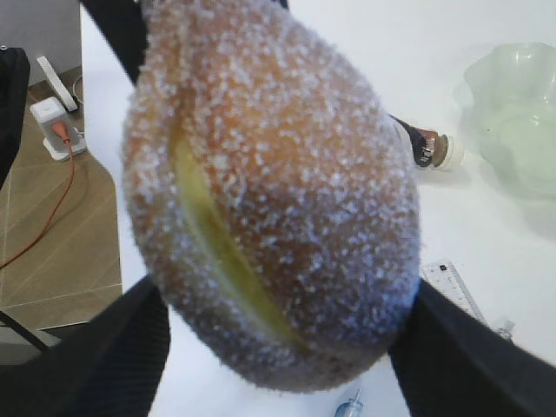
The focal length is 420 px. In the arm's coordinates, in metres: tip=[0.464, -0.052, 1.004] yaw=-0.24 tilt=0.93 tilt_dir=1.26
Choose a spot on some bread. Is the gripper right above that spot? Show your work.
Bread: at (271, 193)
Spot straight below the gripper: (274, 281)
Gap right in the image: about -0.007 m
Gap up in the image: about 0.001 m
Image right, in the arm's axes = (cos(yaw), sin(yaw)) = (cos(-0.24), sin(-0.24)) = (0.971, -0.238)
Image up, in the arm's axes = (-sin(yaw), cos(yaw)) = (0.238, 0.971)
Move = gap right * image right + gap up * image up = -0.007 * (0.971, -0.238) + 0.001 * (0.238, 0.971) = (-0.007, 0.003) m
Goal = tip + move = (0.464, -0.052) + (-0.007, 0.003) = (0.457, -0.049) m
Length of the move = sqrt((-0.007)^2 + 0.003^2) = 0.008 m
Lined up (within 0.02 m)? 0.008 < 0.02, so yes
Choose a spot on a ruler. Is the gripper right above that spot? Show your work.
Ruler: at (440, 274)
Spot straight below the gripper: (274, 281)
Gap right in the image: about 0.176 m
Gap up in the image: about 0.081 m
Image right, in the arm's axes = (cos(yaw), sin(yaw)) = (cos(-0.24), sin(-0.24)) = (0.971, -0.238)
Image up, in the arm's axes = (-sin(yaw), cos(yaw)) = (0.238, 0.971)
Move = gap right * image right + gap up * image up = 0.176 * (0.971, -0.238) + 0.081 * (0.238, 0.971) = (0.190, 0.037) m
Goal = tip + move = (0.464, -0.052) + (0.190, 0.037) = (0.654, -0.015) m
Length of the move = sqrt(0.190^2 + 0.037^2) = 0.194 m
Lined up (within 0.02 m)? 0.194 >= 0.02, so no
